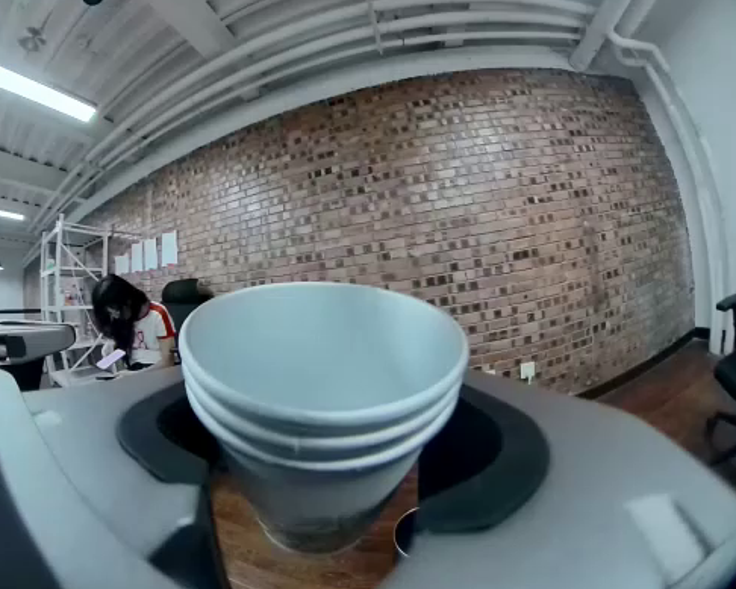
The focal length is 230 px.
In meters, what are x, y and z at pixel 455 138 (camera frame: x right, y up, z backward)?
(0.502, 0.818, -1.042)

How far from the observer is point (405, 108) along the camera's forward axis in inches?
41.18

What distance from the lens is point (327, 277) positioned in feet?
3.95

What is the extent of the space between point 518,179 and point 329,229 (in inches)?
41.84

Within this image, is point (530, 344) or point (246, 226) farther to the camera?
point (246, 226)

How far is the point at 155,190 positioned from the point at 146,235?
15.86 inches

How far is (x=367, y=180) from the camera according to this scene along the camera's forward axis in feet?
3.69

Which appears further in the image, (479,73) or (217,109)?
(217,109)

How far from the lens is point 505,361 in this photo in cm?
113.5

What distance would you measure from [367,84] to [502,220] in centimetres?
112.3

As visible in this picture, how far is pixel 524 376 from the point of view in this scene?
111.8 centimetres

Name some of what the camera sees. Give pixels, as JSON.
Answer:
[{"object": "paper cups", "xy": [323, 397]}]

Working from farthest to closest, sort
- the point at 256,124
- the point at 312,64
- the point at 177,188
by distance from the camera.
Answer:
the point at 177,188, the point at 256,124, the point at 312,64

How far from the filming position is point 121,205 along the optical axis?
136.1 cm

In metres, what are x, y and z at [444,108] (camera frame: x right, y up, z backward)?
(0.475, 1.023, -1.021)

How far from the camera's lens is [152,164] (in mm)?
1259

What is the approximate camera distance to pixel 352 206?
3.769ft

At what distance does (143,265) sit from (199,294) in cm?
84.7
